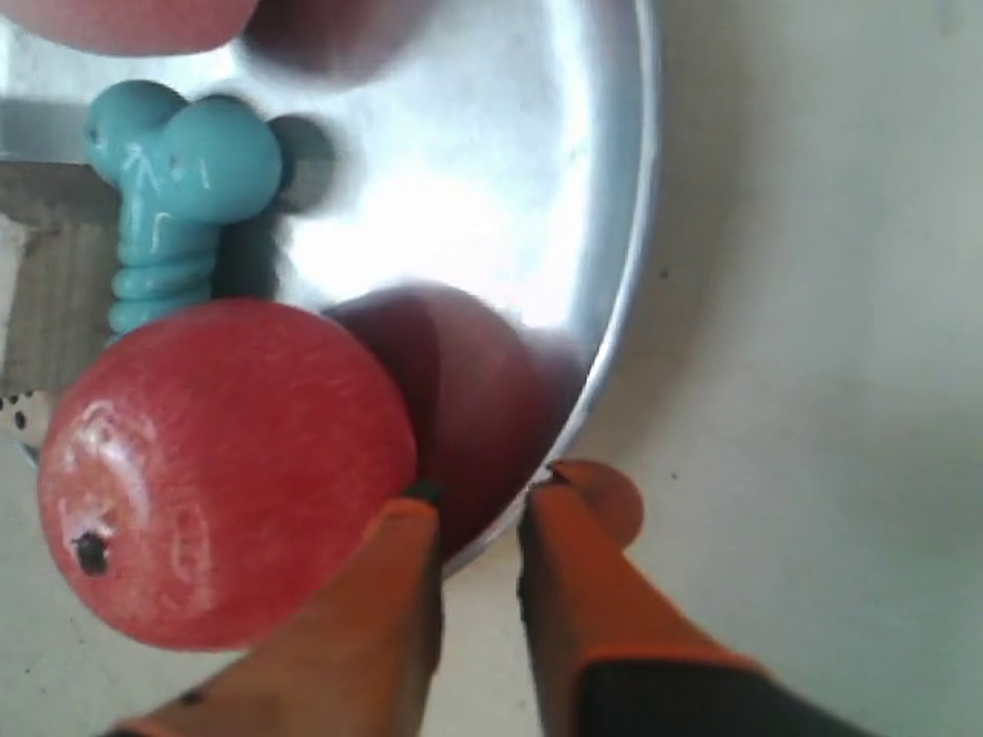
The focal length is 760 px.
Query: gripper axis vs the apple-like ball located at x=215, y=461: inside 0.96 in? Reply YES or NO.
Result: NO.
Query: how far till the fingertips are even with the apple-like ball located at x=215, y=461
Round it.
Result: That'd be 3 cm.
